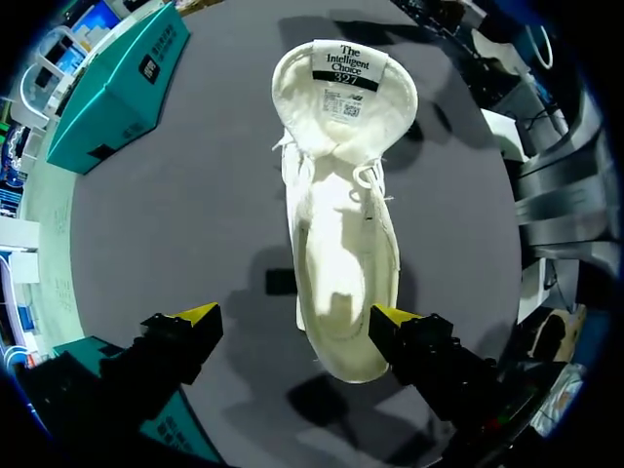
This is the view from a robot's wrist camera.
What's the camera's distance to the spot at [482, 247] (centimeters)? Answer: I'd say 21.7 centimeters.
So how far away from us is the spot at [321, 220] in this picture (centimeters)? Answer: Its depth is about 21.4 centimeters.
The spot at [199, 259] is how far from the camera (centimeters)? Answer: Roughly 23.5 centimeters.
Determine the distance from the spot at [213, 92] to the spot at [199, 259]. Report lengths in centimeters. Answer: Approximately 26.9 centimeters.
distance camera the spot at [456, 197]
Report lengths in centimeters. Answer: 22.6 centimeters from the camera.
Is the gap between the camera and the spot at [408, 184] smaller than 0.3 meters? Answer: yes
